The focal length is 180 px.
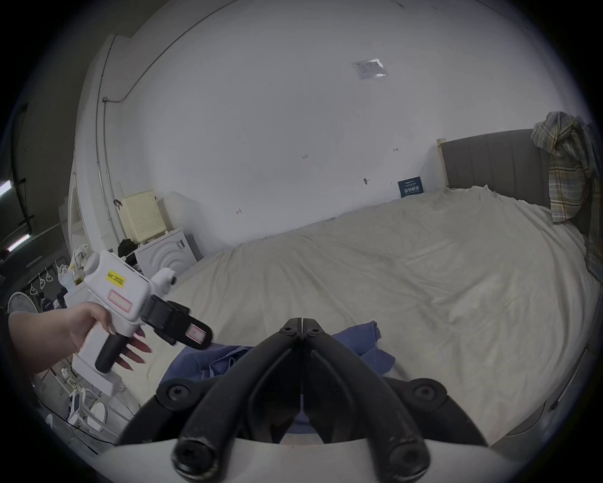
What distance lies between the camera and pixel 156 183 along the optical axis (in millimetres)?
1435

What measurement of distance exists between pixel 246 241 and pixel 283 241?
0.564 m

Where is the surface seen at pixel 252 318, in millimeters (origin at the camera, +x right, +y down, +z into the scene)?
(-127, 199, 428)

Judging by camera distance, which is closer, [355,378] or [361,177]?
[355,378]

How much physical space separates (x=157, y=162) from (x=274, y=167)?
4.485ft

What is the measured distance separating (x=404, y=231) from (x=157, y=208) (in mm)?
1977

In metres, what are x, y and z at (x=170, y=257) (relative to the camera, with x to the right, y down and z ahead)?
(-1.075, 0.128, 1.201)

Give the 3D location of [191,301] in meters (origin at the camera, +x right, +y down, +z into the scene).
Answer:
(-0.469, 0.252, 0.639)

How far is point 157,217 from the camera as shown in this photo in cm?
135.6

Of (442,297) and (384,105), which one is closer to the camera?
(442,297)

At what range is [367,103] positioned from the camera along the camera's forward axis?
0.906 metres

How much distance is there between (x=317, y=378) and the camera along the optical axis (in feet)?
0.226

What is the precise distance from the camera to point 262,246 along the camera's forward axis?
1090mm

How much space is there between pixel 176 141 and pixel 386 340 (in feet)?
6.447

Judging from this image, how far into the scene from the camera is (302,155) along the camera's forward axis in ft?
3.686

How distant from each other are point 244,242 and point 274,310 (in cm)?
111.6

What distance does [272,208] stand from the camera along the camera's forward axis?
129.9 centimetres

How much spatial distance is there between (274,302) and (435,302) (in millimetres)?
392

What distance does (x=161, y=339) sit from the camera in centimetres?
42.3

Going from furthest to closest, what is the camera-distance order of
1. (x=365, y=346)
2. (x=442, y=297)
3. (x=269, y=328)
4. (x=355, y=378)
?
(x=269, y=328)
(x=442, y=297)
(x=365, y=346)
(x=355, y=378)

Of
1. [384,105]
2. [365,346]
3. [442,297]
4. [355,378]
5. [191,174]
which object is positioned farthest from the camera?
[191,174]

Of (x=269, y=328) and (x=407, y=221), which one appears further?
(x=407, y=221)

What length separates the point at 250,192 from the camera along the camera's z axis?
128.8cm
